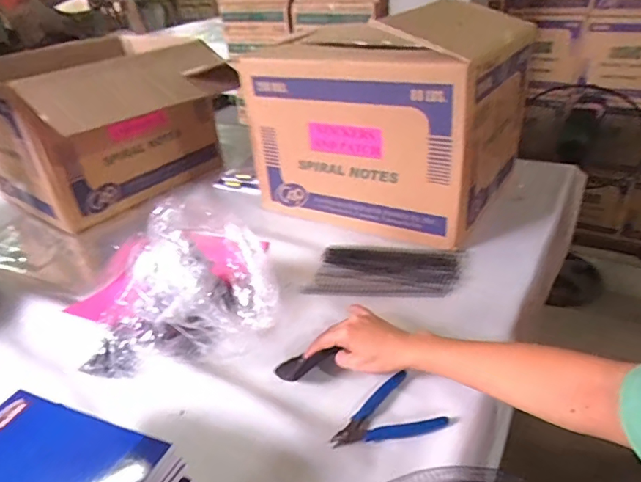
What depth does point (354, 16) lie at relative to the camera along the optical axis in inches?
69.27

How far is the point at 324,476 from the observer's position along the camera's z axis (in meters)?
0.466

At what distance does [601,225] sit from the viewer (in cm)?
192.6

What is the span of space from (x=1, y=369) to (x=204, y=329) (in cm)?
32.1

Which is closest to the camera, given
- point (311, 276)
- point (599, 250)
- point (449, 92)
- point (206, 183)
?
point (449, 92)

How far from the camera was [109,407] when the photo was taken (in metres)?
0.571

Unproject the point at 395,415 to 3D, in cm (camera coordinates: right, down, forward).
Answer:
(8.3, 19.1, 51.8)

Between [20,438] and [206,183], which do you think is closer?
[20,438]

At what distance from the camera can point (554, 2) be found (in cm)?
171.6

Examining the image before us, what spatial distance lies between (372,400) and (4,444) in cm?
36.2

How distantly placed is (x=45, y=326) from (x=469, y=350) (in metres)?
0.583

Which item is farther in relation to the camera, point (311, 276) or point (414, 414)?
point (311, 276)

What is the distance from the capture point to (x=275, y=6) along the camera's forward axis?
6.366ft

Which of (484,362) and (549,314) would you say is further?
(549,314)

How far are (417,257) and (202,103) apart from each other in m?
0.616

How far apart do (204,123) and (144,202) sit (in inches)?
9.44

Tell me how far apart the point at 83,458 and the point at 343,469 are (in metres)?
0.241

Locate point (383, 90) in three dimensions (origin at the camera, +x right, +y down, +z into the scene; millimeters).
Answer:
(92, -220, 704)

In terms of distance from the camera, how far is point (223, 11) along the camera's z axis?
6.917ft

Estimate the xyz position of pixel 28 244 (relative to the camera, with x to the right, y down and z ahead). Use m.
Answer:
(-0.645, 0.009, 1.058)

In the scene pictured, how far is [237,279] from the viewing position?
0.636 metres

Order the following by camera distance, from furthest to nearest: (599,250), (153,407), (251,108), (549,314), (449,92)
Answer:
(599,250) > (549,314) > (251,108) > (449,92) > (153,407)

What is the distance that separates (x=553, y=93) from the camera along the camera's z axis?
1.749m
